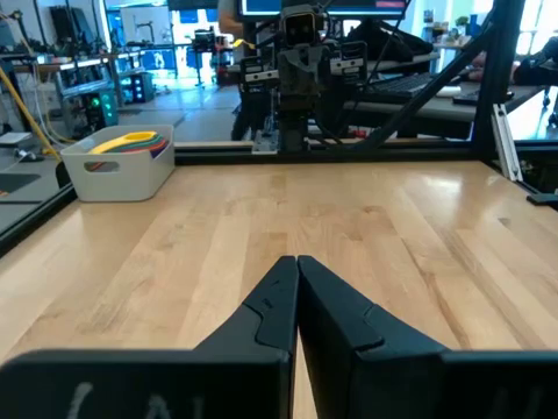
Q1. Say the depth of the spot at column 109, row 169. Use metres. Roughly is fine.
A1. 0.58 m

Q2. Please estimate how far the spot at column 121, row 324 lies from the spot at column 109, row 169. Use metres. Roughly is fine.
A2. 0.32 m

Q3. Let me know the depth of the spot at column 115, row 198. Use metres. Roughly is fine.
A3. 0.59 m

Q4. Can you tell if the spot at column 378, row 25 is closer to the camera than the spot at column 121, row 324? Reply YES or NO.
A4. NO

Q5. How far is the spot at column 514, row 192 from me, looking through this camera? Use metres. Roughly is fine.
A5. 0.60 m

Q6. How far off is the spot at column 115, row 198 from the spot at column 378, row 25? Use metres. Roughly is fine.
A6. 0.90 m

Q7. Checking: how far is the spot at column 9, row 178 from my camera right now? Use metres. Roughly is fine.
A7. 3.25 m

